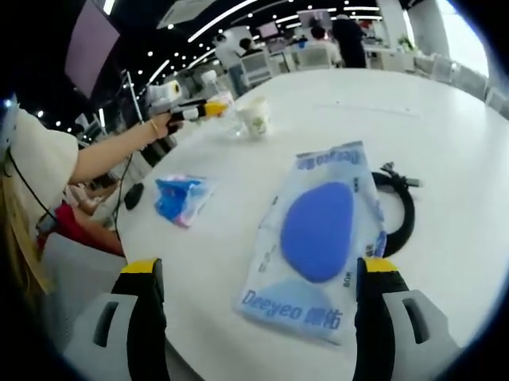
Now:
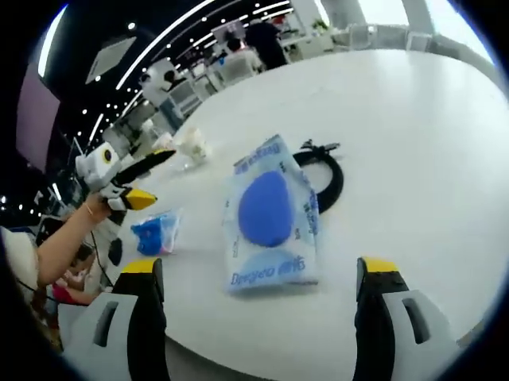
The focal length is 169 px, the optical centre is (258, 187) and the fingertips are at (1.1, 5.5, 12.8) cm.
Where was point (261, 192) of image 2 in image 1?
[320, 204]
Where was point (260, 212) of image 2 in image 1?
[311, 229]
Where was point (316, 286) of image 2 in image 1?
[341, 347]
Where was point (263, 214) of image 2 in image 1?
[314, 234]
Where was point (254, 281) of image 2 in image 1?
[273, 315]
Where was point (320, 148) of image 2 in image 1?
[402, 178]
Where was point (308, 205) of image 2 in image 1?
[372, 249]
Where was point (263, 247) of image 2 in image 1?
[300, 276]
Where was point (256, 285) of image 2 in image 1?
[273, 320]
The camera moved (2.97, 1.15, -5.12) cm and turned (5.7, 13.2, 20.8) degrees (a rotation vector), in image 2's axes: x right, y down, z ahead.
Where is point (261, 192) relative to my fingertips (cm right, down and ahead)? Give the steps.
Match in image 1: (320, 204)
Lens distortion: too large to triangulate
Depth ≈ 23.3 cm
Right of the camera = (x − centre x) × depth ÷ focal length = (261 − 258) × 23.3 ÷ 169 = 0.4 cm
Down from the camera = (y − centre y) × depth ÷ focal length = (192 − 187) × 23.3 ÷ 169 = 0.7 cm
Offset = (right, down, depth) − fingertips = (0.4, 0.7, 23.3) − (1.1, 5.5, 12.8) = (-0.7, -4.8, 10.5) cm
Between the fingers? no
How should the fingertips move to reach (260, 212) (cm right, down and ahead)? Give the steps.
Match in image 1: (311, 229)
Lens distortion: too large to triangulate
Depth ≈ 21.5 cm
Right of the camera = (x − centre x) × depth ÷ focal length = (260 − 258) × 21.5 ÷ 169 = 0.3 cm
Down from the camera = (y − centre y) × depth ÷ focal length = (212 − 187) × 21.5 ÷ 169 = 3.2 cm
Offset = (right, down, depth) − fingertips = (0.3, 3.2, 21.5) − (1.1, 5.5, 12.8) = (-0.8, -2.3, 8.7) cm
Between the fingers? no
